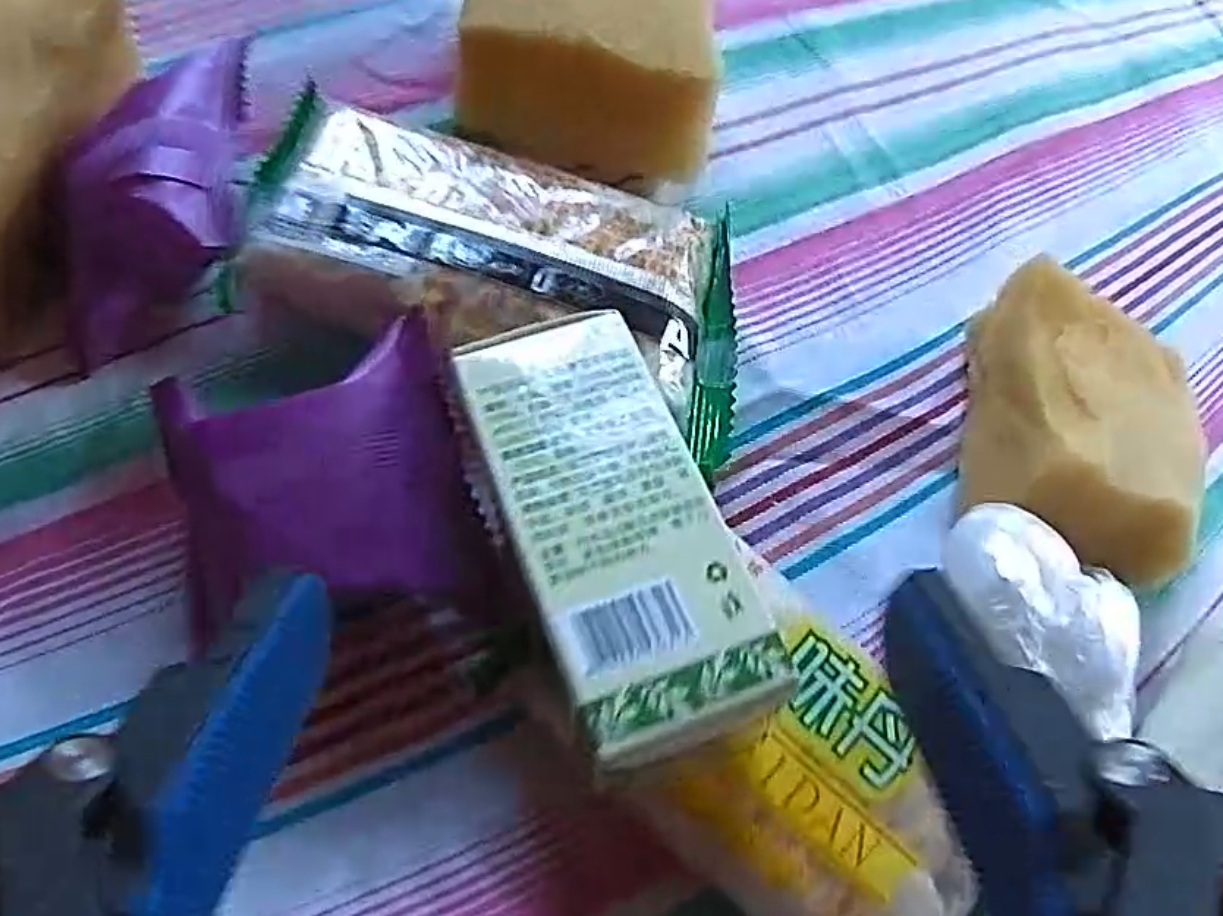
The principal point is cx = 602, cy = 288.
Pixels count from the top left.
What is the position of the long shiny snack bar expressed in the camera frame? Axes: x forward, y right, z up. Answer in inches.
(7.0, -1.1, 0.8)
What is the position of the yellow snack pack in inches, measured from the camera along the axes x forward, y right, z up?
(5.3, 1.6, -3.4)
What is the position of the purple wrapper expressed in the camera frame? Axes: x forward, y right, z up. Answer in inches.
(5.4, -1.8, -0.9)
